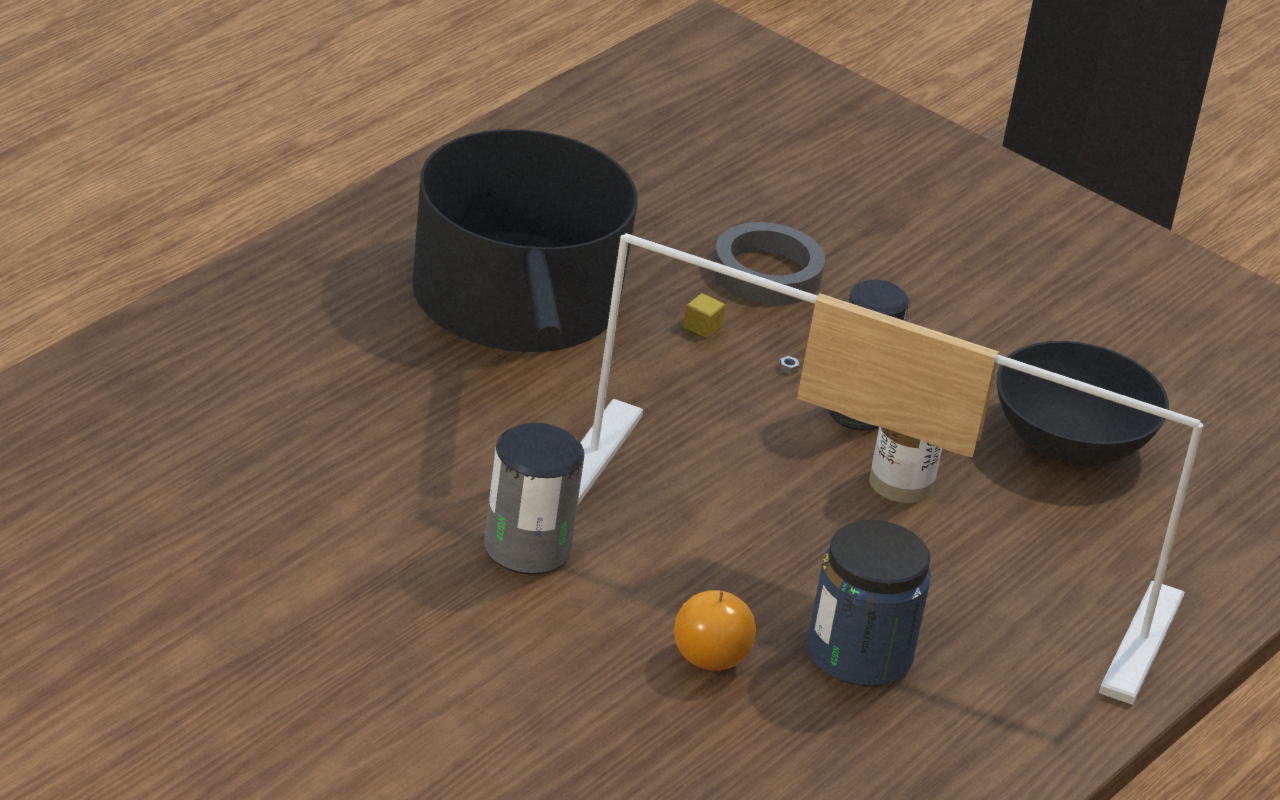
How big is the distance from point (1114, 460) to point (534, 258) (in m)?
0.548

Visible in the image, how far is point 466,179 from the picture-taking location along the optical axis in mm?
3525

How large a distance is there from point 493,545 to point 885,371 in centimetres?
35.9

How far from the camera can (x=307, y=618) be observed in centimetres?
308.4

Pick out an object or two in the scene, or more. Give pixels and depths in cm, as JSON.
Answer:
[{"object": "jar", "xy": [869, 603], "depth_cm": 304.5}, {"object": "bowl", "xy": [1076, 413], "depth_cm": 344.8}]

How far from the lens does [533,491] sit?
3.111 m

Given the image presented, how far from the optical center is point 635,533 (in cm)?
323.0

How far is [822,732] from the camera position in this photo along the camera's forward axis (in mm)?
3048

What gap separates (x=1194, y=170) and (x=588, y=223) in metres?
1.757

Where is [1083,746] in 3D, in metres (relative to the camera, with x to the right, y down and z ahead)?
(0.362, 0.283, 3.074)

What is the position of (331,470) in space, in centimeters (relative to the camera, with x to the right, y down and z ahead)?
(-26.6, 6.1, 324.9)

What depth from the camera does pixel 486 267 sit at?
3.378m

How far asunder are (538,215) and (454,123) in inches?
55.99

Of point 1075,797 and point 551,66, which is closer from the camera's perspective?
point 1075,797

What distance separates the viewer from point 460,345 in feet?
11.234

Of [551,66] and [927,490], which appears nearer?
[927,490]

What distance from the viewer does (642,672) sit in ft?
10.108

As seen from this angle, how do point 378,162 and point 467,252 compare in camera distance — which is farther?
point 378,162
